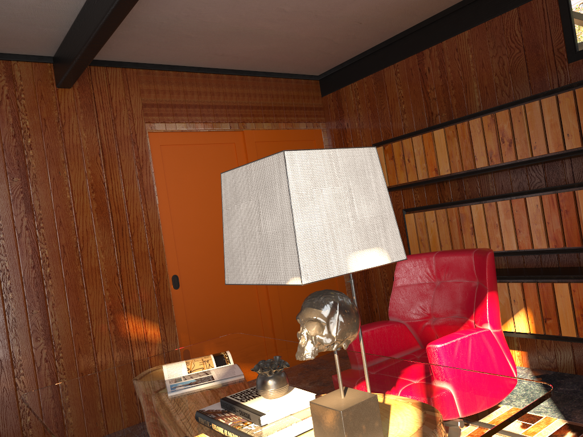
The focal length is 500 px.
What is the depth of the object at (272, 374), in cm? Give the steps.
Edge pixels: (274, 356), (274, 398)
Actual size ≈ 13.1 cm
Size in the image = 398 − 356 = 42 px
Depth = focal length × actual size ÷ size in the image = 500 × 13.1 ÷ 42 = 156.0 cm
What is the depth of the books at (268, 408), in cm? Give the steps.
Edge pixels: (220, 401), (315, 398)
Actual size ≈ 29.2 cm
Size in the image = √((315 − 220)² + (401 − 398)²) = 95 px
Depth = focal length × actual size ÷ size in the image = 500 × 29.2 ÷ 95 = 153.7 cm
